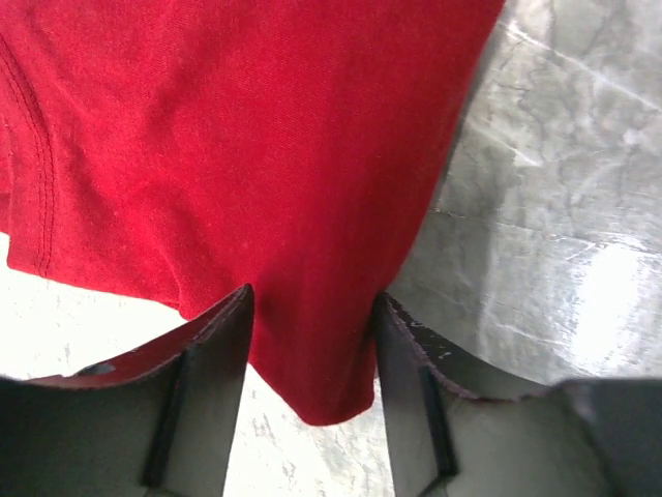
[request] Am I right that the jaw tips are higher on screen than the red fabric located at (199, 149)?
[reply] No.
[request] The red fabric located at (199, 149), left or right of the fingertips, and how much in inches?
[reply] Close to 2 inches left.
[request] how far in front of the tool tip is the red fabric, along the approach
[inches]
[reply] Still 2 inches.
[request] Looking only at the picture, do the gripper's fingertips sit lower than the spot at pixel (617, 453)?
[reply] No.
